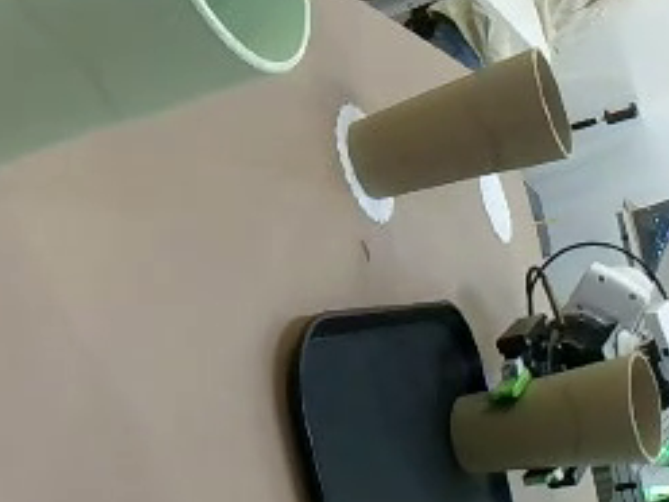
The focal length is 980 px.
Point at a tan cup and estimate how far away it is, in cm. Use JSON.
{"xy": [492, 120], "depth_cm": 70.1}
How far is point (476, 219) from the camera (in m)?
1.011
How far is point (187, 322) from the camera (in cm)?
49.2
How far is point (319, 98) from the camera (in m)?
0.705
